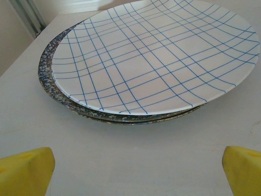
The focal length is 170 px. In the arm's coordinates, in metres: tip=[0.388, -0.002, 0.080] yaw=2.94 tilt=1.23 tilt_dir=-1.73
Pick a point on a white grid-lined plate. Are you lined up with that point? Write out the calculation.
White grid-lined plate: at (156, 54)
Where the gripper would land if it went straight down: (146, 189)
Offset right in the image ≈ 0.022 m
Offset up in the image ≈ 0.139 m
Image right, in the arm's axes = (cos(yaw), sin(yaw)) = (cos(2.94), sin(2.94)) = (-0.980, 0.200)
Image up, in the arm's axes = (-sin(yaw), cos(yaw)) = (-0.200, -0.980)
Move = offset right × image right + offset up × image up = 0.022 × (-0.980, 0.200) + 0.139 × (-0.200, -0.980) = (-0.049, -0.132) m
New position = tip + move = (0.388, -0.002) + (-0.049, -0.132) = (0.339, -0.134) m
Length of the move = √((-0.049)² + (-0.132)²) = 0.141 m
Lined up (within 0.02 m)? 0.141 ≥ 0.02, so no
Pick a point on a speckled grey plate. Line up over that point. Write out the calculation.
Speckled grey plate: at (46, 72)
Where the gripper would land if it went straight down: (146, 189)
Offset right in the image ≈ -0.116 m
Offset up in the image ≈ 0.125 m
Image right, in the arm's axes = (cos(yaw), sin(yaw)) = (cos(2.94), sin(2.94)) = (-0.980, 0.200)
Image up, in the arm's axes = (-sin(yaw), cos(yaw)) = (-0.200, -0.980)
Move = offset right × image right + offset up × image up = -0.116 × (-0.980, 0.200) + 0.125 × (-0.200, -0.980) = (0.089, -0.146) m
New position = tip + move = (0.388, -0.002) + (0.089, -0.146) = (0.477, -0.148) m
Length of the move = √(0.089² + (-0.146)²) = 0.171 m
Lined up already (within 0.02 m)? 0.171 ≥ 0.02, so no
